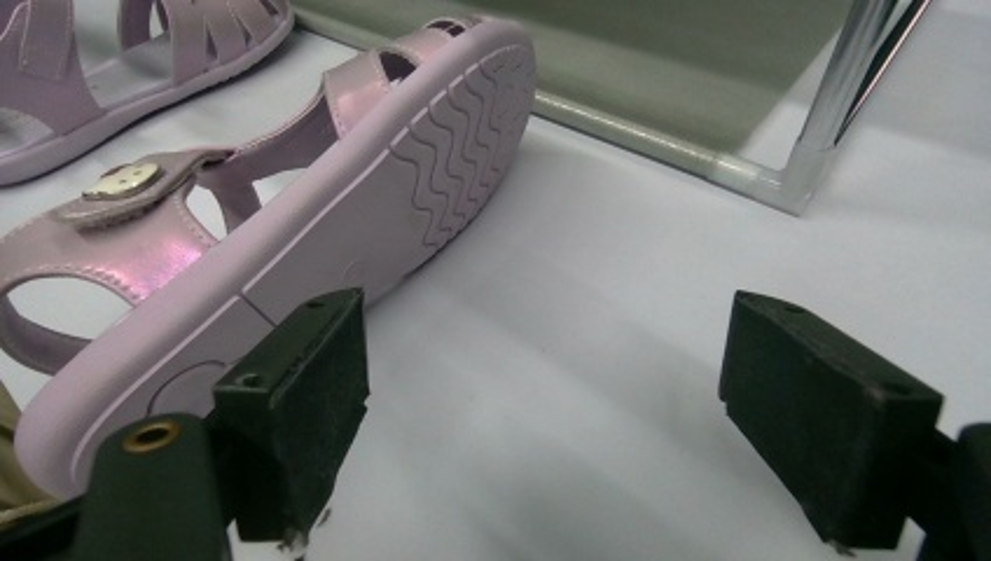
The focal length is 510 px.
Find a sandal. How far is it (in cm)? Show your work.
Pixel: (403, 164)
Endpoints: (37, 367), (531, 60)
Span in the image = √((531 − 37)² + (367 − 60)²) = 582 px
Real span ≈ 16.1 cm
Distance = focal length × real span ÷ span in the image = 510 × 16.1 ÷ 582 = 14.1 cm
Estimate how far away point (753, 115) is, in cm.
21.6
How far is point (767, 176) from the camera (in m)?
0.180
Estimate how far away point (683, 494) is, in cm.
12.6
